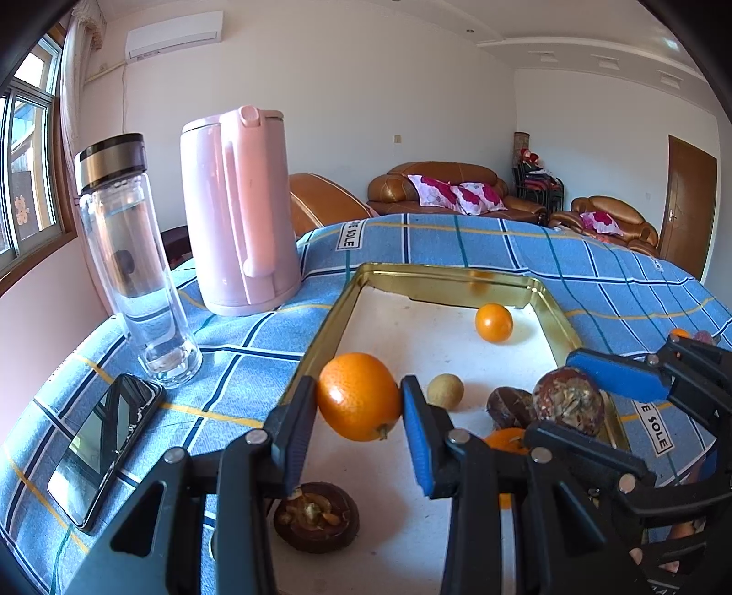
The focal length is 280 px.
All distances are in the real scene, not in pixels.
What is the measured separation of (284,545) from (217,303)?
10.69 inches

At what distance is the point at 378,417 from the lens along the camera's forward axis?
0.331 ft

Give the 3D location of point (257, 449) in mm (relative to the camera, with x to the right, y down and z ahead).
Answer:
(-29, 40, 71)

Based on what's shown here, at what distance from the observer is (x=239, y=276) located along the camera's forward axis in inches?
10.97

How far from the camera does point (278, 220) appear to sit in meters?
0.285

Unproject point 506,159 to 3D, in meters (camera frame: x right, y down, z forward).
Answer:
(2.251, -2.340, 3.348)

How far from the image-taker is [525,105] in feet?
9.357

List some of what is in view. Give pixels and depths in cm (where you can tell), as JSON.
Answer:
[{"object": "glass water bottle", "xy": [131, 256]}, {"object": "brown mangosteen", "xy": [509, 406], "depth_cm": 14.1}, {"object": "pink kettle", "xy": [238, 211]}, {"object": "phone", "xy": [103, 444]}, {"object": "gold tray", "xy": [449, 273], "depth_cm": 27.7}, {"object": "tan round fruit", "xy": [445, 390], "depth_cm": 17.2}]

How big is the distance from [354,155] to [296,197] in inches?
60.36

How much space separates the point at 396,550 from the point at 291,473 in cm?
8.6

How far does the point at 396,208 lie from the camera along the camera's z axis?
2217 mm

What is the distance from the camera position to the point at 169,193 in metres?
1.665

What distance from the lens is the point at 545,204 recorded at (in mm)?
2926

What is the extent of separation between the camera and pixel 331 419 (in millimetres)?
105

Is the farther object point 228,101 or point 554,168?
point 554,168

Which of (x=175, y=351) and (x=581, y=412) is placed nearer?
(x=581, y=412)

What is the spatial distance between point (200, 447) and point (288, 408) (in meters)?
0.121

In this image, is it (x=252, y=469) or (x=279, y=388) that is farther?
(x=279, y=388)
